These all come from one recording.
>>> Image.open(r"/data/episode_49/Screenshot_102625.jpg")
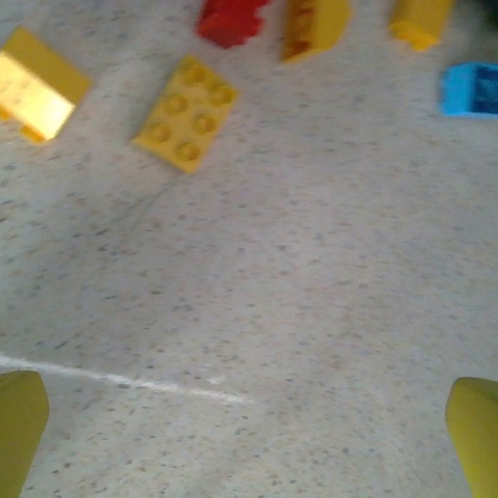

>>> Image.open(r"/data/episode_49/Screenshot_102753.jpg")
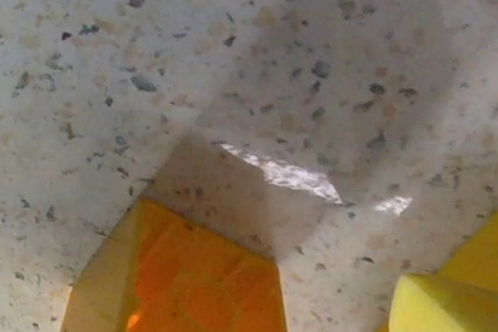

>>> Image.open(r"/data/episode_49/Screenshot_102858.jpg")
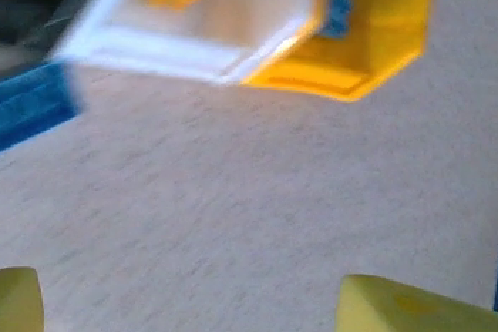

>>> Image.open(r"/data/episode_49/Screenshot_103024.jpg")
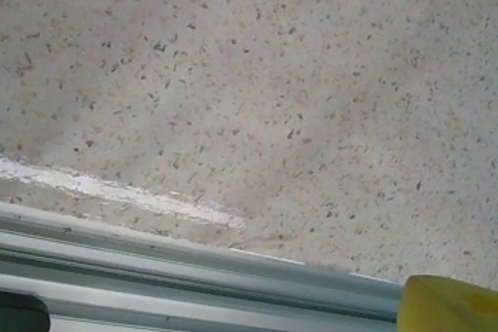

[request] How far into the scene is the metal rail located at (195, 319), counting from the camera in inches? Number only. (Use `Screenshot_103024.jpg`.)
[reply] 11.7
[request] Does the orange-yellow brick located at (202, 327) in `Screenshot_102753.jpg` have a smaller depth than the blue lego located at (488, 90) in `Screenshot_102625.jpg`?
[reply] Yep
